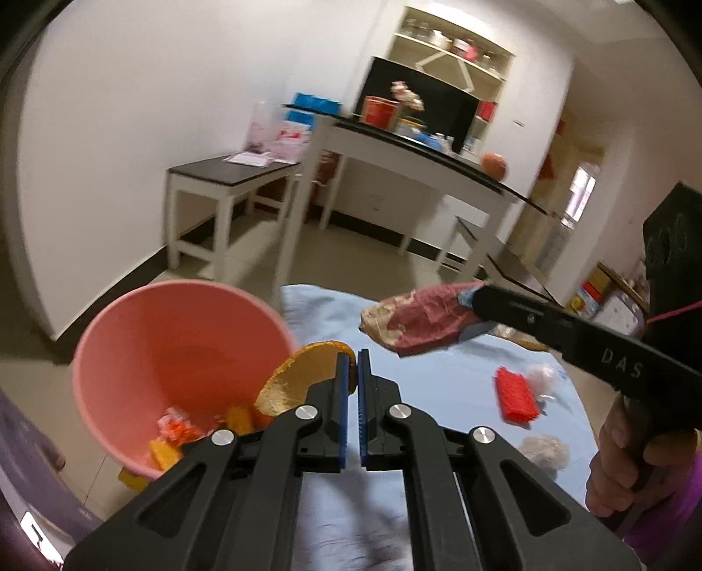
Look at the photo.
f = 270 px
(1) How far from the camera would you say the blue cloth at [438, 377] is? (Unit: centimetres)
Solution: About 33.5 cm.
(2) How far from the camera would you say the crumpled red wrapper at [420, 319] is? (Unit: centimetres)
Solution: About 16.9 cm.
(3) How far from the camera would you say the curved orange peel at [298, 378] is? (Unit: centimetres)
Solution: About 13.4 cm.
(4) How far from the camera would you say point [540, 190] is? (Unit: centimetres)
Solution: About 272.3 cm.
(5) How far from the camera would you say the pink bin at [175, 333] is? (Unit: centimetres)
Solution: About 28.9 cm.
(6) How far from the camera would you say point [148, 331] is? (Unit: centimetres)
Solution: About 25.7 cm.
